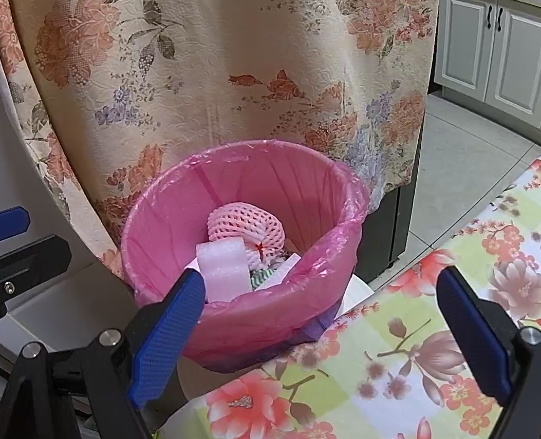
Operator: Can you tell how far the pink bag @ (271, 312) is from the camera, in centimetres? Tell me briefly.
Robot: From where the picture was taken, the pink bag @ (271, 312) is about 22.3 cm away.
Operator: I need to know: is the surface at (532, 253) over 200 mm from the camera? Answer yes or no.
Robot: yes
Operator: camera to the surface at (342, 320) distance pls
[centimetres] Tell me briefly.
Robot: Looking through the camera, the surface at (342, 320) is about 27.9 cm away.
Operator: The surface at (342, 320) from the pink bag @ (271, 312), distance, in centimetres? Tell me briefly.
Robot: The estimated distance from the pink bag @ (271, 312) to the surface at (342, 320) is 9.0 cm.
